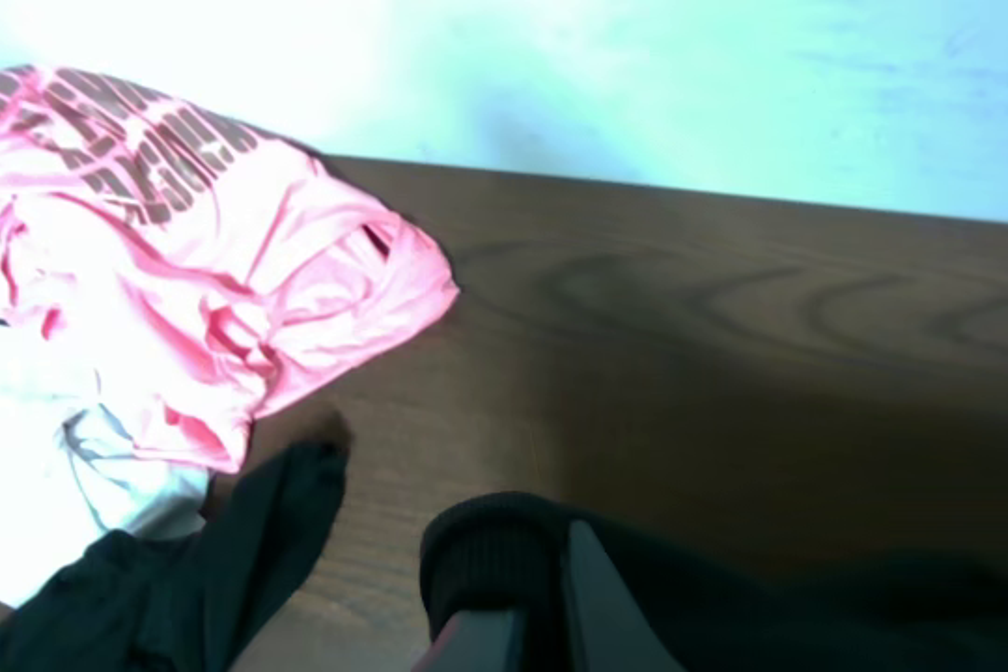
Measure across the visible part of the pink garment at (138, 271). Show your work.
Real size ≈ 19.7 cm
Opposite edges: (80, 355), (240, 125)
Size in the image = √((240 − 80)² + (355 − 125)²) = 280 px
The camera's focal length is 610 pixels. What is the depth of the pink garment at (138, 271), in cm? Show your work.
Depth = focal length × real size / size in the image = 610 × 19.7 / 280 = 42.9 cm
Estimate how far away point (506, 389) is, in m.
0.434
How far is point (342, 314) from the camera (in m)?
0.438
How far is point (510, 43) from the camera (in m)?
0.394
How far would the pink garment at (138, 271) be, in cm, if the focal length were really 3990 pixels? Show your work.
Depth = focal length × real size / size in the image = 3990 × 19.7 / 280 = 280.7 cm
